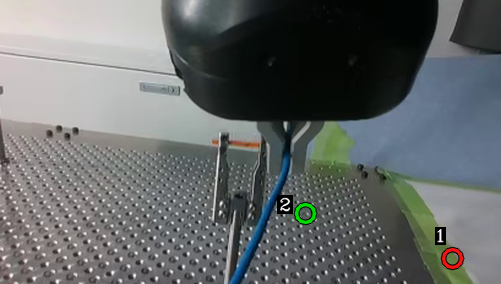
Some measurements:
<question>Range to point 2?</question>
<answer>47.7 cm</answer>
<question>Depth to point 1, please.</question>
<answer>41.9 cm</answer>
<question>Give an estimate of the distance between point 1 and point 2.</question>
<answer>17.5 cm</answer>
